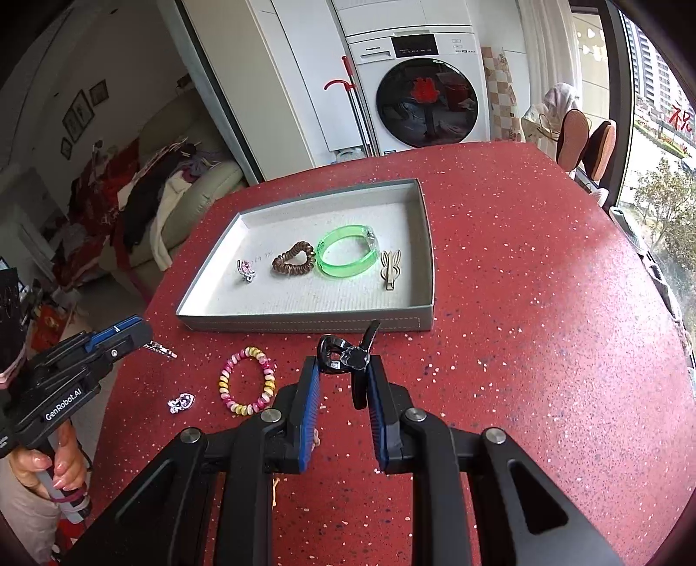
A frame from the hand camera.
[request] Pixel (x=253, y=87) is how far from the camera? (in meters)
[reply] about 0.785 m
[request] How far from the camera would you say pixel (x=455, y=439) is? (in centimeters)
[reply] about 6.5 cm
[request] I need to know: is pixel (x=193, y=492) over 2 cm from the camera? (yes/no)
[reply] yes
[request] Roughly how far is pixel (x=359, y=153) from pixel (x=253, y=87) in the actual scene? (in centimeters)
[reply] about 68.6 cm
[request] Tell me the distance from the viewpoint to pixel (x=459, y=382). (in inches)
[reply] about 7.3 in
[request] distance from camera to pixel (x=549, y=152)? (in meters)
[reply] about 0.674 m
